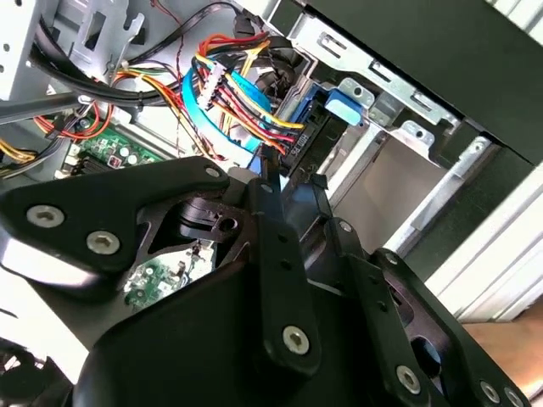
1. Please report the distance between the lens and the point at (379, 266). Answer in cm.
11.7 cm
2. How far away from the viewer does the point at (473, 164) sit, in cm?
15.3 cm
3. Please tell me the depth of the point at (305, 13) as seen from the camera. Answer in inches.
5.2 in
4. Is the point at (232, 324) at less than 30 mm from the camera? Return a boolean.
False
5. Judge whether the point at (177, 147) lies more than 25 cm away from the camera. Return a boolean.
True
